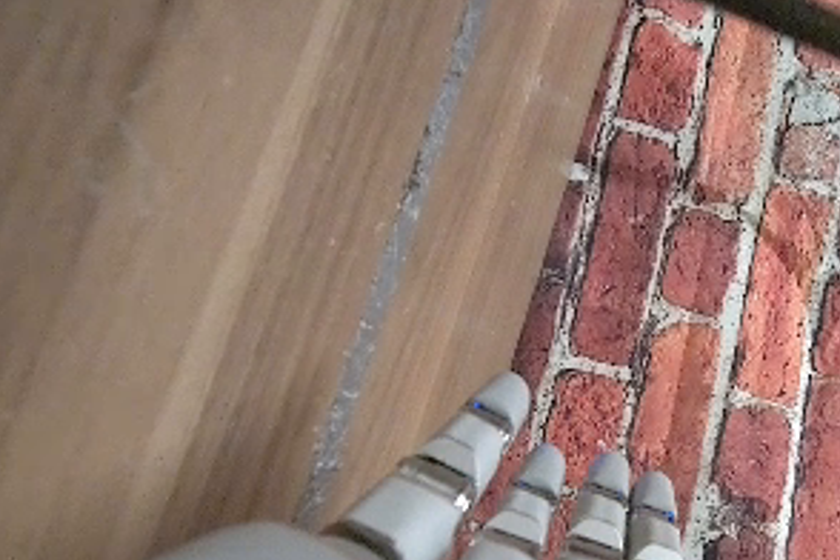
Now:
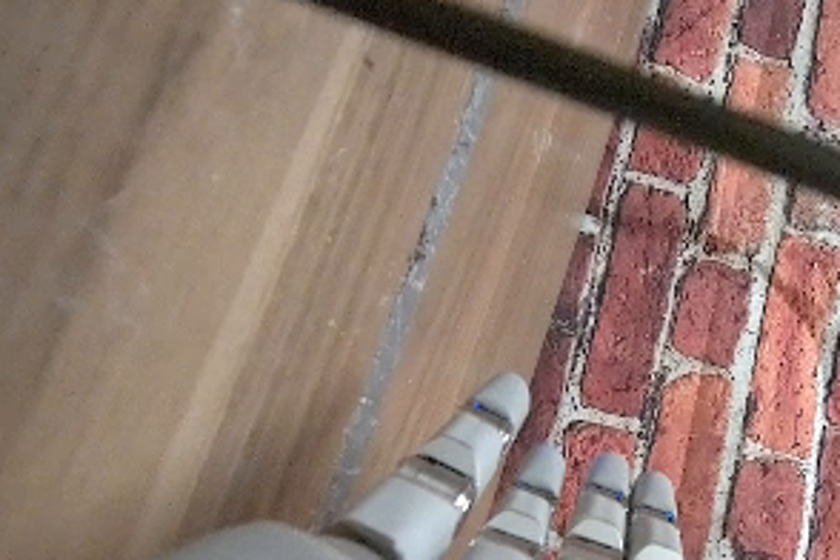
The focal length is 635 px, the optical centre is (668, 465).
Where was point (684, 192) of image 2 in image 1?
[672, 141]
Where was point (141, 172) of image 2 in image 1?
[160, 68]
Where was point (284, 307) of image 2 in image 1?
[289, 219]
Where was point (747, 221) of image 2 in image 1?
[735, 170]
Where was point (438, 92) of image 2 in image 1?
[430, 17]
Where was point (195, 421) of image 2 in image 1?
[211, 321]
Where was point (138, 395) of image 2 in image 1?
[160, 288]
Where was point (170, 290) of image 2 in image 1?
[187, 187]
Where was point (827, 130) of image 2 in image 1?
[816, 78]
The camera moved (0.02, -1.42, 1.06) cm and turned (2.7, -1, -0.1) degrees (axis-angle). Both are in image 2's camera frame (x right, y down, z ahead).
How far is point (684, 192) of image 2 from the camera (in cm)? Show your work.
Match in image 1: (672, 141)
Lens distortion: small, but non-square pixels can throw off triangulation
Depth ≈ 52.5 cm
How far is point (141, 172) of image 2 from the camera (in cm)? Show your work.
Match in image 1: (160, 68)
Lens distortion: small, but non-square pixels can throw off triangulation
Depth ≈ 10.3 cm
